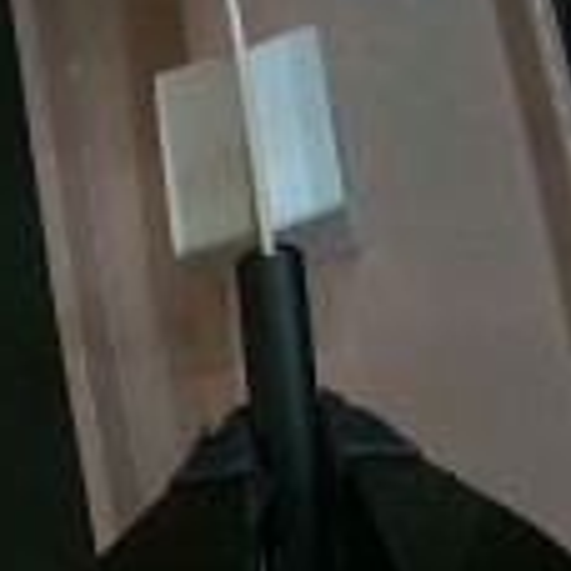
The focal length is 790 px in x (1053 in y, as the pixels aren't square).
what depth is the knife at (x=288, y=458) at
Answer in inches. 4.7
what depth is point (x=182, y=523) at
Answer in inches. 3.7
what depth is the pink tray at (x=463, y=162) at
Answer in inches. 9.4
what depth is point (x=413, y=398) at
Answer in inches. 9.1
